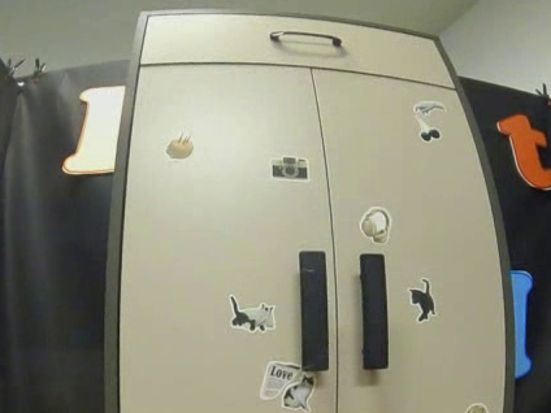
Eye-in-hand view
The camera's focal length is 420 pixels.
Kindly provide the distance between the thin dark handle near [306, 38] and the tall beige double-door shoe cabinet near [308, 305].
47.8 centimeters
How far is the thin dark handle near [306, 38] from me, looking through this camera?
62.9 centimeters
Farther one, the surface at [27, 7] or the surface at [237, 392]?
the surface at [27, 7]
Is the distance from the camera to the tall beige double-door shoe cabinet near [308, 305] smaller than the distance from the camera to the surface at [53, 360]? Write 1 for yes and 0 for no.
1
